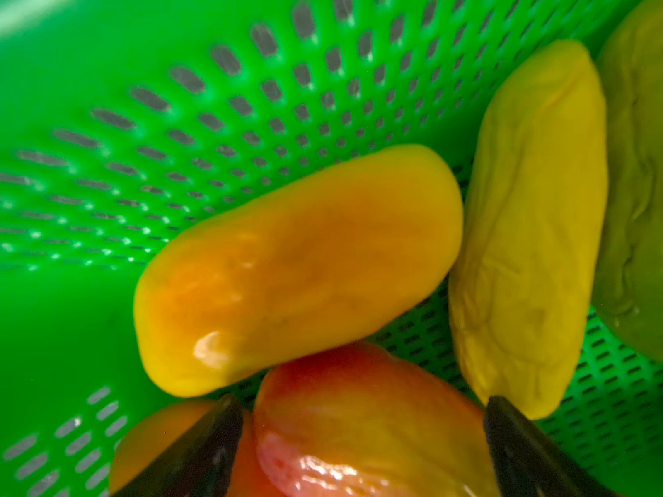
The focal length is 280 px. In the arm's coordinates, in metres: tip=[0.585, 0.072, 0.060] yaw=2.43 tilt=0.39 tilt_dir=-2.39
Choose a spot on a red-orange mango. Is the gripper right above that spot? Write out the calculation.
Red-orange mango: at (363, 431)
Where the gripper would land: (369, 407)
Offset right in the image: about -0.003 m
Offset up in the image: about 0.000 m
Image right, in the arm's axes = (cos(yaw), sin(yaw)) = (cos(2.43), sin(2.43)) = (-0.757, 0.653)
Image up, in the arm's axes = (-sin(yaw), cos(yaw)) = (-0.653, -0.757)
Move = offset right * image right + offset up * image up = -0.003 * (-0.757, 0.653) + 0.000 * (-0.653, -0.757) = (0.002, -0.002) m
New position = tip + move = (0.585, 0.072) + (0.002, -0.002) = (0.587, 0.070) m
Length of the move = sqrt(0.002^2 + (-0.002)^2) = 0.003 m
Lined up (within 0.02 m)? 0.003 < 0.02, so yes
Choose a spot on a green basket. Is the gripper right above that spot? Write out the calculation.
Green basket: at (112, 128)
Where the gripper would land: (369, 407)
Offset right in the image: about -0.061 m
Offset up in the image: about 0.078 m
Image right, in the arm's axes = (cos(yaw), sin(yaw)) = (cos(2.43), sin(2.43)) = (-0.757, 0.653)
Image up, in the arm's axes = (-sin(yaw), cos(yaw)) = (-0.653, -0.757)
Move = offset right * image right + offset up * image up = -0.061 * (-0.757, 0.653) + 0.078 * (-0.653, -0.757) = (-0.005, -0.099) m
New position = tip + move = (0.585, 0.072) + (-0.005, -0.099) = (0.580, -0.027) m
Length of the move = sqrt((-0.005)^2 + (-0.099)^2) = 0.099 m
Lined up (within 0.02 m)? 0.099 >= 0.02, so no
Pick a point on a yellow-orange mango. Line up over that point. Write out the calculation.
Yellow-orange mango: at (298, 267)
Where the gripper would land: (369, 407)
Offset right in the image: about -0.022 m
Offset up in the image: about 0.047 m
Image right, in the arm's axes = (cos(yaw), sin(yaw)) = (cos(2.43), sin(2.43)) = (-0.757, 0.653)
Image up, in the arm's axes = (-sin(yaw), cos(yaw)) = (-0.653, -0.757)
Move = offset right * image right + offset up * image up = -0.022 * (-0.757, 0.653) + 0.047 * (-0.653, -0.757) = (-0.014, -0.050) m
New position = tip + move = (0.585, 0.072) + (-0.014, -0.050) = (0.571, 0.022) m
Length of the move = sqrt((-0.014)^2 + (-0.050)^2) = 0.052 m
Lined up to begin with (within 0.02 m)? 0.052 >= 0.02, so no
